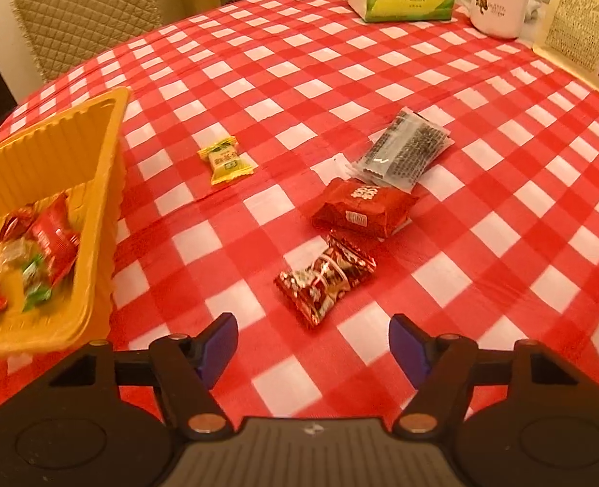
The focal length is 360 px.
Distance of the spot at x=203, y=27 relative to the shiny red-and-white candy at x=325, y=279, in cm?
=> 46 cm.
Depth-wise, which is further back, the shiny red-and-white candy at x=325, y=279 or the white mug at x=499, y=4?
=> The white mug.
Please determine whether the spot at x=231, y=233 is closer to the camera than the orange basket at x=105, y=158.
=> No.
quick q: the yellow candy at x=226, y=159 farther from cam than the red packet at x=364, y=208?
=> Yes.
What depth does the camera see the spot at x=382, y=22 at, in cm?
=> 41 cm.
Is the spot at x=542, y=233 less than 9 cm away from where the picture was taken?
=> No.
